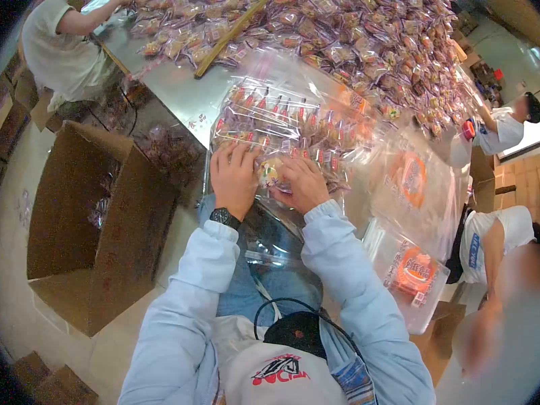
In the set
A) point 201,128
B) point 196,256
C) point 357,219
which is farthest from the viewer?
point 357,219

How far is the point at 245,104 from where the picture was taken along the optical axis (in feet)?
1.387

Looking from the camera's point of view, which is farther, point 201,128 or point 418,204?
point 418,204

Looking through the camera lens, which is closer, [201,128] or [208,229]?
[208,229]

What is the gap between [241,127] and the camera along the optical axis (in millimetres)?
422

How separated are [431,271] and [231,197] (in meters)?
0.646

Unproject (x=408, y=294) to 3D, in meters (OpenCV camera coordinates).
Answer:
(0.411, 0.279, 0.477)

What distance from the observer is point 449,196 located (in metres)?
0.606

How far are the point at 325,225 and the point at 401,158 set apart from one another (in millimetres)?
421

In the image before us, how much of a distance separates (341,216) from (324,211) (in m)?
0.036

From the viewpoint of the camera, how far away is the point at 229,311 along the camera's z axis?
1.429 ft

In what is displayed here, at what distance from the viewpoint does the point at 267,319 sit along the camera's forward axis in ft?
1.422

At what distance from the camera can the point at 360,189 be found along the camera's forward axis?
52.4 cm

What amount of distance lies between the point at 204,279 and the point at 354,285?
264mm

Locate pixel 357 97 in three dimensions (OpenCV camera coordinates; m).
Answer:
(0.252, -0.306, 0.509)

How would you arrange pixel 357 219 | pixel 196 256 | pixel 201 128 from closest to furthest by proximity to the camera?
1. pixel 196 256
2. pixel 201 128
3. pixel 357 219

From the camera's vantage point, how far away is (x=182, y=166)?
3.370ft

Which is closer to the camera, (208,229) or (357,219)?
(208,229)

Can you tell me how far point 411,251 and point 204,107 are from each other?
686 mm

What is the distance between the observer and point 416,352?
0.193m

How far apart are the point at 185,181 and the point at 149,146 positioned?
0.932 feet

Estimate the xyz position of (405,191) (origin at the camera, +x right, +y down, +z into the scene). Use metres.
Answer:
(0.432, -0.034, 0.561)

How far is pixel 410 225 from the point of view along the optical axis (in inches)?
21.62
